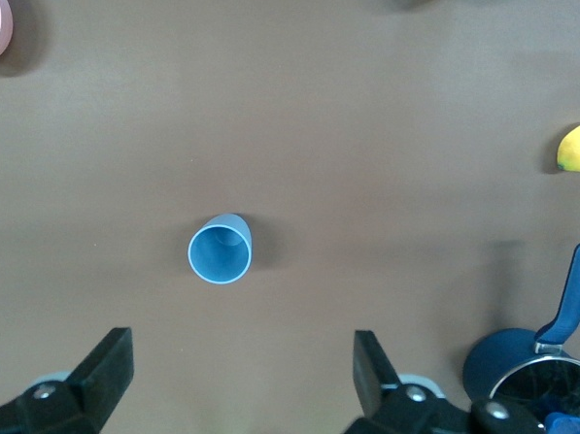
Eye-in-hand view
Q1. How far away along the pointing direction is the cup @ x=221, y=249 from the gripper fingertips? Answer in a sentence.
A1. Along the tool axis, the cup @ x=221, y=249 sits beyond the tool tip by 39.5 cm.

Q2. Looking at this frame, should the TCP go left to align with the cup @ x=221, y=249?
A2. yep

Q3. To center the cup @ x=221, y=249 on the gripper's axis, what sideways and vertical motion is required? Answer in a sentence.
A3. The gripper should go 6.1 cm to the left and 5.6 cm down.

